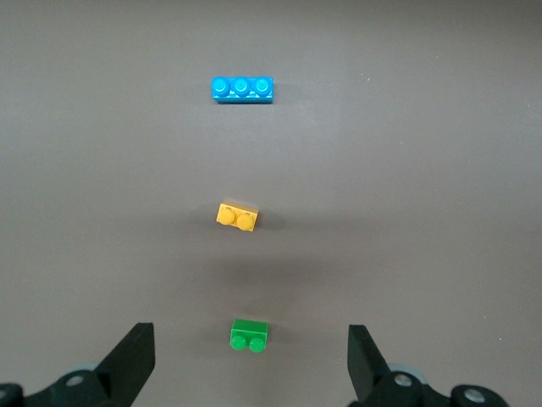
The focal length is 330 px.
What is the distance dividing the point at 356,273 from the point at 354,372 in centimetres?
46.7

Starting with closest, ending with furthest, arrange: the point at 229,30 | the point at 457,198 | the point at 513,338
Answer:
1. the point at 229,30
2. the point at 457,198
3. the point at 513,338

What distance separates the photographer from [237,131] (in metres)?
0.553

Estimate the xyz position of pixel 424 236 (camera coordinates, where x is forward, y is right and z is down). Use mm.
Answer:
(579, 268, 51)

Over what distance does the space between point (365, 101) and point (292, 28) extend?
6.59 inches

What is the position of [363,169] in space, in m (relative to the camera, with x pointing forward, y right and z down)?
(0.562, 0.154, -0.065)

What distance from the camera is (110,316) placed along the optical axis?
60.3cm

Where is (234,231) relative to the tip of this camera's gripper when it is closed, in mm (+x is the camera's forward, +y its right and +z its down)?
(415, -59, -19)

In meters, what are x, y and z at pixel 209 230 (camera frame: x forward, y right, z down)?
(0.579, -0.113, 0.040)

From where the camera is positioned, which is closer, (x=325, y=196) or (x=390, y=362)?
(x=325, y=196)

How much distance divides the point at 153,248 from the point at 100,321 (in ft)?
0.581

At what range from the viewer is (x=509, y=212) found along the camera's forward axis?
1.877 feet

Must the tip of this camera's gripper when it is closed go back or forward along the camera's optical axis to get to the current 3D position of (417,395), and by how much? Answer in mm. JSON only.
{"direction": "back", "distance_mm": 64}

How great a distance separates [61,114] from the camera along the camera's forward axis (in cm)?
54.9

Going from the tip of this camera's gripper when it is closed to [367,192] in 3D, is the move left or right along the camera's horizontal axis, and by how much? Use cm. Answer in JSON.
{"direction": "right", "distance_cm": 17.2}

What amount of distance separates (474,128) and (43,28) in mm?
731

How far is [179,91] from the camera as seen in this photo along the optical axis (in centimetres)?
54.3

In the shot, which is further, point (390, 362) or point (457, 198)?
point (390, 362)

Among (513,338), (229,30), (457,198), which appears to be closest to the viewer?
(229,30)

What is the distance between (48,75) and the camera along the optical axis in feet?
1.770

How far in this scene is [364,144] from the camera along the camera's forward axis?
0.556 m

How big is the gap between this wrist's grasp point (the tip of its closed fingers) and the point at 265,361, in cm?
50.7

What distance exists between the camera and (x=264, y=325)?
59.8 cm

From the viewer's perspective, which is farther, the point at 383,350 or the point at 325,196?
the point at 383,350

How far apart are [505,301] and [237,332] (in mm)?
491

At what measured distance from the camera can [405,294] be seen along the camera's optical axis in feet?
1.955

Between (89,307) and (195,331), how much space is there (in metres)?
0.200
